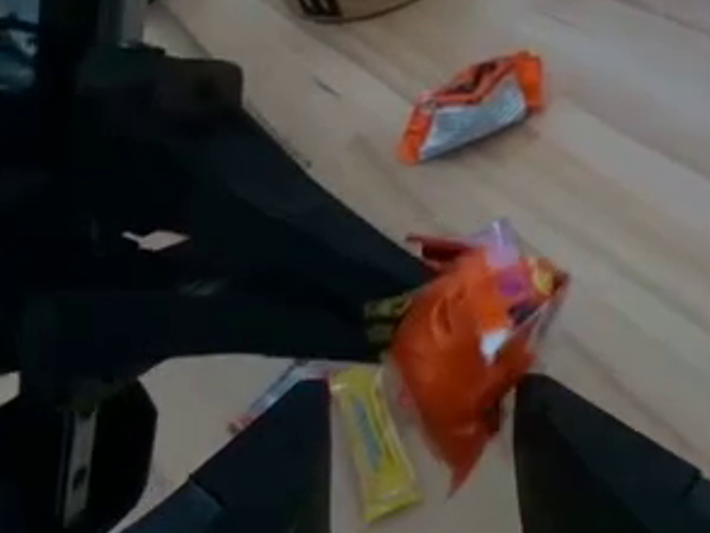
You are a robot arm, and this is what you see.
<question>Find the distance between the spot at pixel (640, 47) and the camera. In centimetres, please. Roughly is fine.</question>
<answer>39 cm.</answer>
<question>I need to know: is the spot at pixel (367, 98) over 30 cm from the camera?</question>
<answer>Yes.</answer>
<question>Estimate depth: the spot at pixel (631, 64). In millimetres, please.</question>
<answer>384 mm.</answer>
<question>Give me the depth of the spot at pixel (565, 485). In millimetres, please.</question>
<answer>83 mm.</answer>
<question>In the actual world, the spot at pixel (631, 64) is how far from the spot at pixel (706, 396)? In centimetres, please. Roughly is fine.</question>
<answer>18 cm.</answer>
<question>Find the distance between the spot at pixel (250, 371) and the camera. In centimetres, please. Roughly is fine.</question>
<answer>35 cm.</answer>
